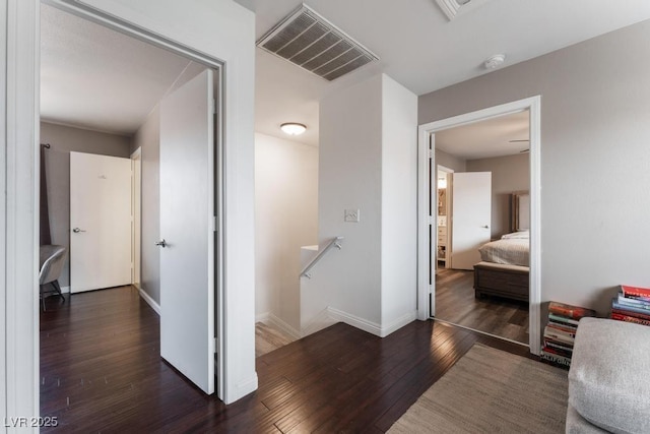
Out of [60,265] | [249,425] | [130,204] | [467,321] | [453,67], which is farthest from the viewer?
[130,204]

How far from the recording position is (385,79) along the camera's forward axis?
2.56m

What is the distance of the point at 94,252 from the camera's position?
4168mm

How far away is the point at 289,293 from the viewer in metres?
4.61

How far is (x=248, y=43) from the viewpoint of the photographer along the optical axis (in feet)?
5.72

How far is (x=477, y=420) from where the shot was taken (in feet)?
5.04

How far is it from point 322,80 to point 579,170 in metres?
2.25

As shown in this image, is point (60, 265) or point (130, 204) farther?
point (130, 204)

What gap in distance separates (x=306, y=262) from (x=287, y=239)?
1424 millimetres

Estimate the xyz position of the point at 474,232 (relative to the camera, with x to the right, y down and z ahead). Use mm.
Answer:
(3139, 319, 5812)

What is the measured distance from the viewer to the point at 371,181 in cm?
261

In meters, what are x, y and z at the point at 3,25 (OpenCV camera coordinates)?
(-1.16, -0.69, 1.00)

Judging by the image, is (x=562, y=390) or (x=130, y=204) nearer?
(x=562, y=390)

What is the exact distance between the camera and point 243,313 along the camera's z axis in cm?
175

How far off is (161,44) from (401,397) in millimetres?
2427

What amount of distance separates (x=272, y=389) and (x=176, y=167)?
5.53ft

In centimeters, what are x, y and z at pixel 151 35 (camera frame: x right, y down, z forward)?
(-86, -90, 138)

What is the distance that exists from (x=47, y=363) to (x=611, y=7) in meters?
4.68

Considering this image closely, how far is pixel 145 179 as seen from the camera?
385cm

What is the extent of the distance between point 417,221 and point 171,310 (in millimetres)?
2441

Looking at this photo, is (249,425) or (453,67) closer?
(249,425)

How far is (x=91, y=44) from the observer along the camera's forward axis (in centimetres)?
216

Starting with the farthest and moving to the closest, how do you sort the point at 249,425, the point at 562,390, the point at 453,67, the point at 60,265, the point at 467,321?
the point at 60,265 > the point at 467,321 > the point at 453,67 > the point at 562,390 > the point at 249,425
